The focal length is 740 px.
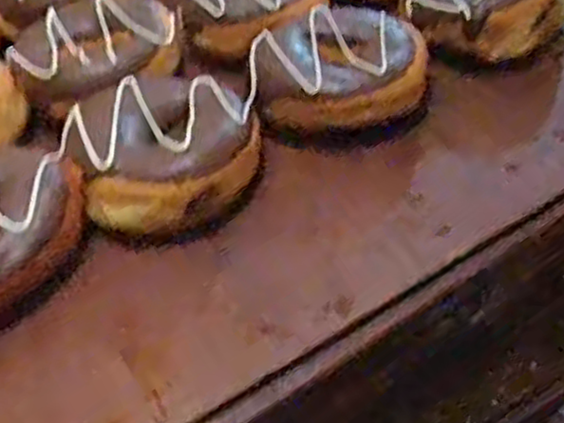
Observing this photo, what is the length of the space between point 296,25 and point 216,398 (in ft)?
0.705

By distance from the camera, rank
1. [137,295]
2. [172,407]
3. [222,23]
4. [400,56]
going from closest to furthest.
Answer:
[172,407] < [137,295] < [400,56] < [222,23]

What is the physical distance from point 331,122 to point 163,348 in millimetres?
139

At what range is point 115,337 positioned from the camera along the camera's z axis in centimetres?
33.9

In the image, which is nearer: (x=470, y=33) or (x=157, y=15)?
(x=470, y=33)

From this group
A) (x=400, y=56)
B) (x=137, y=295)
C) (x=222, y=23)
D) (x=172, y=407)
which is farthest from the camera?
(x=222, y=23)

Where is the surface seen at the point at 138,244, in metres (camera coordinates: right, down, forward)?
(-0.070, 0.016, 0.370)

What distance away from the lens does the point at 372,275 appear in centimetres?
33.9

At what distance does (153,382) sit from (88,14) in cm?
24.6

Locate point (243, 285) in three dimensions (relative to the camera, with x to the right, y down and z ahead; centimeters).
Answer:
(-1.7, 3.4, 34.5)

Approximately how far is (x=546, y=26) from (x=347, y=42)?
0.119 metres

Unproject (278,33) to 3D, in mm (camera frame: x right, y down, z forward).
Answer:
(-2, -101, 414)

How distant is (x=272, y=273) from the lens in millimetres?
349

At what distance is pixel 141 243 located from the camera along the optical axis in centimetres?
36.9

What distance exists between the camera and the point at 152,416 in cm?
31.1

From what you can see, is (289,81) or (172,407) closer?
(172,407)

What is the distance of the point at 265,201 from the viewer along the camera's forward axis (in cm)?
37.7

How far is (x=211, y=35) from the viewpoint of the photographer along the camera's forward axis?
45.0 centimetres

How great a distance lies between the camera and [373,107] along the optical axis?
1.251ft

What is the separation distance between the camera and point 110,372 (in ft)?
1.076

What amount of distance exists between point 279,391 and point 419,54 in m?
0.196
